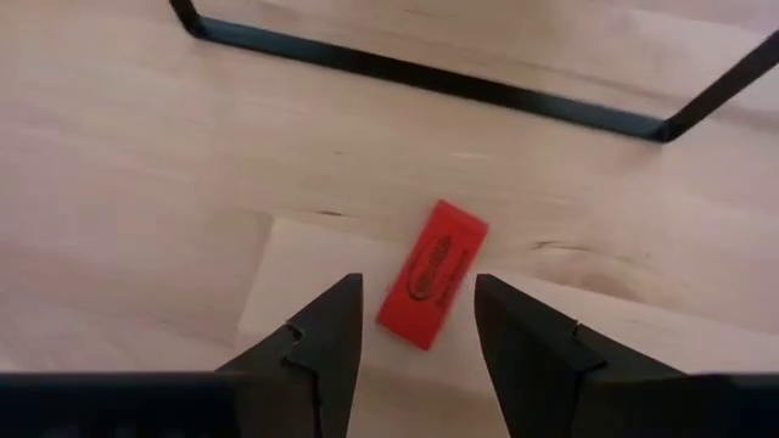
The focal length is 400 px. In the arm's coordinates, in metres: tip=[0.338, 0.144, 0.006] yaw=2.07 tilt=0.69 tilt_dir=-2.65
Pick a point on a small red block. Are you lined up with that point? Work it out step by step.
Small red block: pixel (418, 303)
Spot straight below the gripper: (417, 297)
Error right in the picture ≈ 0.000 m
Error up in the picture ≈ -0.002 m
Picture right, in the arm's axes = (cos(yaw), sin(yaw)) = (cos(2.07), sin(2.07)) = (-0.479, 0.878)
Picture up, in the arm's axes = (-sin(yaw), cos(yaw)) = (-0.878, -0.479)
Move = error right × picture right + error up × picture up = 0.000 × (-0.479, 0.878) + (-0.002) × (-0.878, -0.479) = (0.002, 0.001) m
Target = tip + move = (0.338, 0.144) + (0.002, 0.001) = (0.340, 0.145) m
Distance to move = √(0.002² + 0.001²) = 0.002 m
Lined up (within 0.02 m)? 0.002 < 0.02, so yes
